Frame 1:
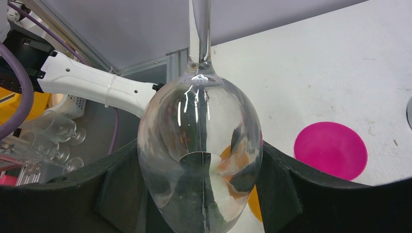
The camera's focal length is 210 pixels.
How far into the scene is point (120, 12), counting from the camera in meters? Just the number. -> 0.565
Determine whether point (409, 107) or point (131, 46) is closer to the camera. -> point (409, 107)
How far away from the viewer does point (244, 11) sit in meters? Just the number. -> 0.585
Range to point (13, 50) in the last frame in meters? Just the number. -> 0.328
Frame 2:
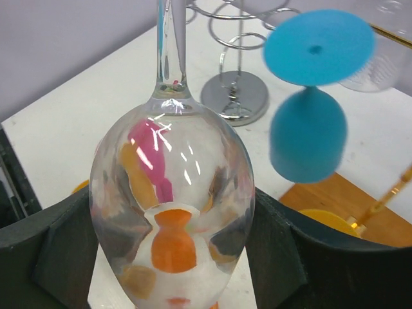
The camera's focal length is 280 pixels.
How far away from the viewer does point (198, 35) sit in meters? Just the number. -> 0.757
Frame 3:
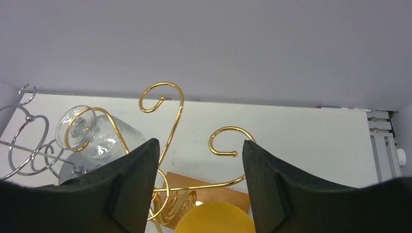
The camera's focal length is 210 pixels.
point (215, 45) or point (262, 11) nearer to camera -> point (262, 11)
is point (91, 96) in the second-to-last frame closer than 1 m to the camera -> yes
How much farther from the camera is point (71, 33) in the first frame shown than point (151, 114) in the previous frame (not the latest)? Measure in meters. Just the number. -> 0.491
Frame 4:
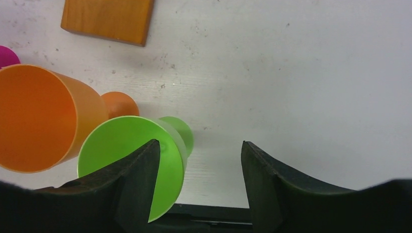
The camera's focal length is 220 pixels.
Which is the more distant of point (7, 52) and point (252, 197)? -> point (7, 52)
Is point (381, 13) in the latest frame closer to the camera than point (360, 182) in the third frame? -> yes
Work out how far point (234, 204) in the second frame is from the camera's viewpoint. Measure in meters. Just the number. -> 0.095
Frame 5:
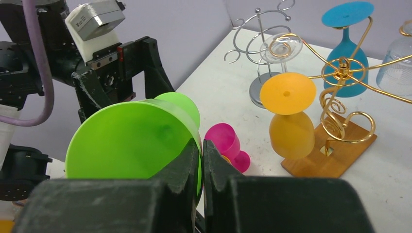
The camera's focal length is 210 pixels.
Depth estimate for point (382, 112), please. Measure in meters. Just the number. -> 0.557
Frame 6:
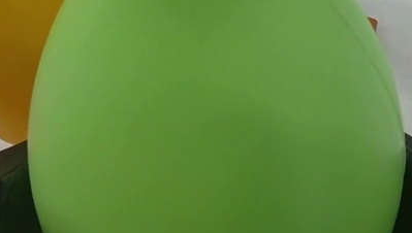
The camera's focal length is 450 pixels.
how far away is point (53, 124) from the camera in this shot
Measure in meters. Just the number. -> 0.082
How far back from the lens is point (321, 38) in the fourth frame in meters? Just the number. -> 0.325
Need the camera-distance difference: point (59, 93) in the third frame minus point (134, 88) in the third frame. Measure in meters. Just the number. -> 0.108
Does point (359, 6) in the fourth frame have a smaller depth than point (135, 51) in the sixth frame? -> no
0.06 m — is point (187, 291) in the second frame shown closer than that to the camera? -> no
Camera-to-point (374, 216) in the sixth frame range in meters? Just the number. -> 0.086
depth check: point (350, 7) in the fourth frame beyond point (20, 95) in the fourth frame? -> yes
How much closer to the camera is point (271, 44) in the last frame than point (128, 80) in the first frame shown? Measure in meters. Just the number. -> 0.330
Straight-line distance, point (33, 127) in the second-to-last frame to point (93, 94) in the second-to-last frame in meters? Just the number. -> 0.581
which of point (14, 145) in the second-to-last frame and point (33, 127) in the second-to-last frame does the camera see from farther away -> point (33, 127) in the second-to-last frame
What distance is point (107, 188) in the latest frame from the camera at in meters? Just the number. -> 0.078
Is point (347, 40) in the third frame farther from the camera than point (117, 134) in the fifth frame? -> yes
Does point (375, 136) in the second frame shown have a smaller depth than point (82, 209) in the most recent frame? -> no
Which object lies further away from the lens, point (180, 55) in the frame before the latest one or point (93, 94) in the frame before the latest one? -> point (180, 55) in the frame before the latest one
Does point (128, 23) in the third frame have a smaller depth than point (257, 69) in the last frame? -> no
